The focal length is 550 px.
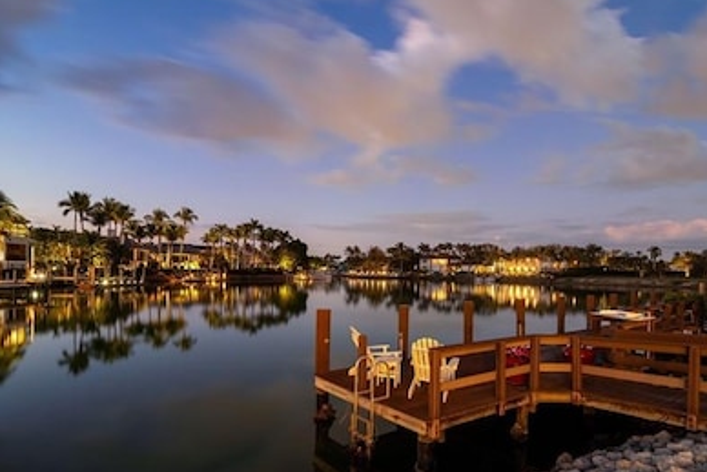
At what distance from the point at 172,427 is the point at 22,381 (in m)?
7.82

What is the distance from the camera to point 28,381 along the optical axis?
57.3 ft

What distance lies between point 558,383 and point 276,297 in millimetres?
53567

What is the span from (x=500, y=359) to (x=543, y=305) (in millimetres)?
55313

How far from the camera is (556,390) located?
9.32m

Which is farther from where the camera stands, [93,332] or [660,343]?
[93,332]

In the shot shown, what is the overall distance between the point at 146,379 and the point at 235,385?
3160mm

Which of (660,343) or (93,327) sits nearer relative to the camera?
(660,343)

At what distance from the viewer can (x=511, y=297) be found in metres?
75.8

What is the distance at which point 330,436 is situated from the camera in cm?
1140

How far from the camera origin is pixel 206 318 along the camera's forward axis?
3758 centimetres

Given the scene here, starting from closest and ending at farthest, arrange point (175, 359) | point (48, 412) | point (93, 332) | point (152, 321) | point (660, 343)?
point (660, 343), point (48, 412), point (175, 359), point (93, 332), point (152, 321)

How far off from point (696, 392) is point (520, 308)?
863 cm

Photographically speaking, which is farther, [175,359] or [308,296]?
[308,296]

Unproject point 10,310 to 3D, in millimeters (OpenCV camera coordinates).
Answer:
(-23653, 5340, 38812)

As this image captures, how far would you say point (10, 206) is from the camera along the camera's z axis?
64964 mm

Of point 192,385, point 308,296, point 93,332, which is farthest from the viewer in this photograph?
point 308,296

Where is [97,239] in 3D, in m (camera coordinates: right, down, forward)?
(-34.24, 0.85, 75.80)

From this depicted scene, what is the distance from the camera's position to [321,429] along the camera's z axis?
11671 millimetres

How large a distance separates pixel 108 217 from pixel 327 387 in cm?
7880

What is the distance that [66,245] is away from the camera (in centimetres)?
7271

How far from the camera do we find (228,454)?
1064cm

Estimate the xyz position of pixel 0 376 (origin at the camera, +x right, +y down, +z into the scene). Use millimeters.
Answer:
(-11498, 4665, 18199)
